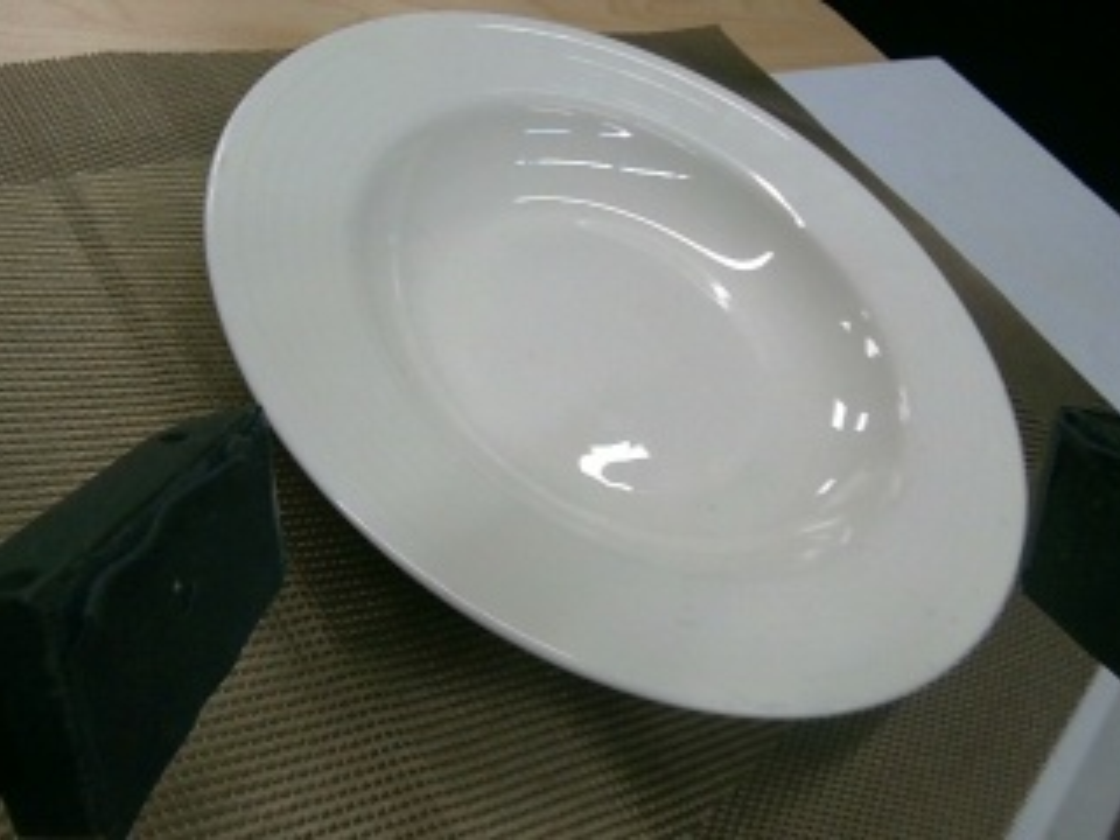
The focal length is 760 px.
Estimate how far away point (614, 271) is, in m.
0.229
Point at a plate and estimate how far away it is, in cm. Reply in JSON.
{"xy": [617, 351], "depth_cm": 21.2}
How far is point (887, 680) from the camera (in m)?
0.145
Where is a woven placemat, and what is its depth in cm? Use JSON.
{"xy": [22, 316], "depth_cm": 15.9}
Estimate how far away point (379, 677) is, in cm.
14.6
